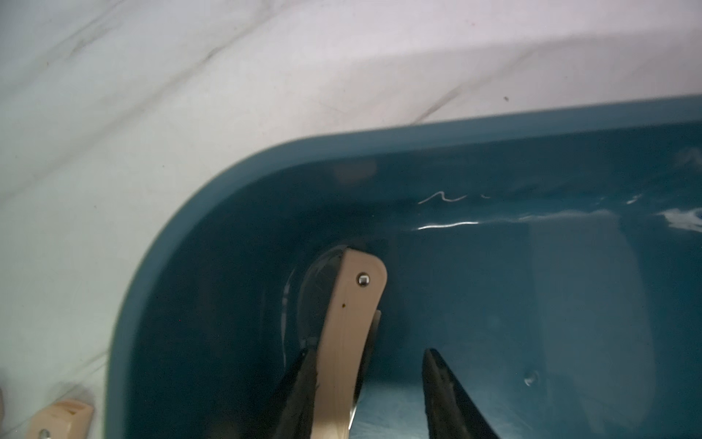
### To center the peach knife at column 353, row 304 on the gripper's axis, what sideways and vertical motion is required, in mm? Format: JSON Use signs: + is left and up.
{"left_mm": 4, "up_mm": 17}

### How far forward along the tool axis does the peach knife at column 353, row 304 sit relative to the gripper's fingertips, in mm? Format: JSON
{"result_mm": 9}

